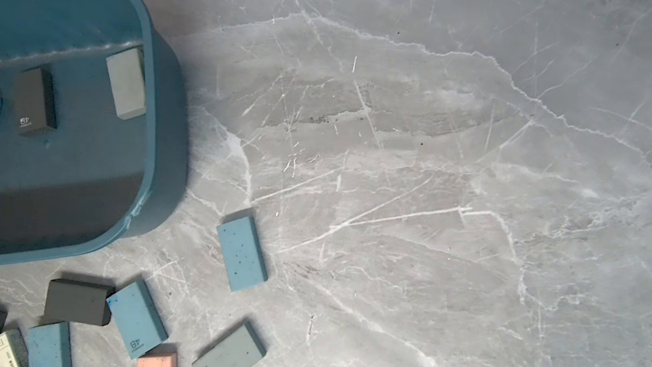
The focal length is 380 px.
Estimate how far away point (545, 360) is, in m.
0.249
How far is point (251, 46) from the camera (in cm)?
28.9
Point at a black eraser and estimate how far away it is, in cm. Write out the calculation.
Pixel: (32, 86)
Endpoints: (29, 69), (37, 133)
Size in pixels = sqrt((37 - 29)**2 + (133 - 69)**2) = 64 px
True size ~ 4.7 cm
Distance = focal length * true size / size in pixels = 380 * 4.7 / 64 = 27.9 cm
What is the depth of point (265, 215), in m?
0.274
